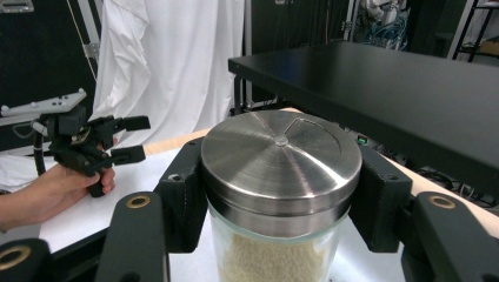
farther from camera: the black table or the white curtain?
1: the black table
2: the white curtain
2

